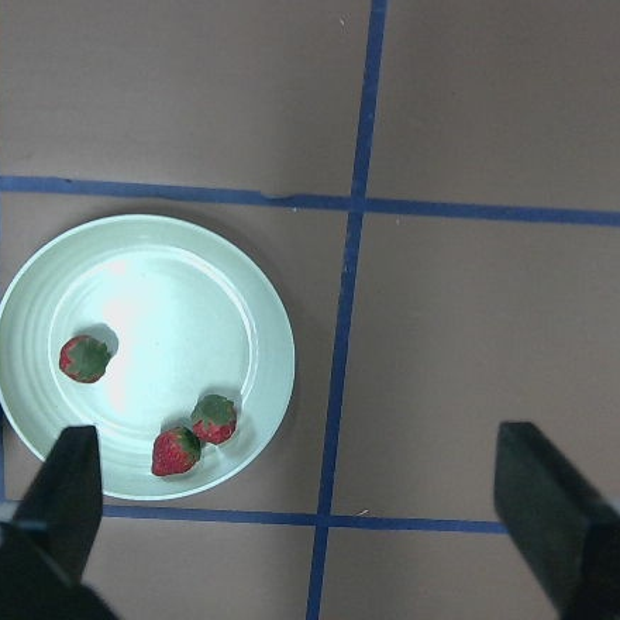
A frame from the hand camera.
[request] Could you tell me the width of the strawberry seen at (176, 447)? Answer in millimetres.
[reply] ~31 millimetres.
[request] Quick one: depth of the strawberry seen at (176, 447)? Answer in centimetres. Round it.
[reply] ~44 centimetres.
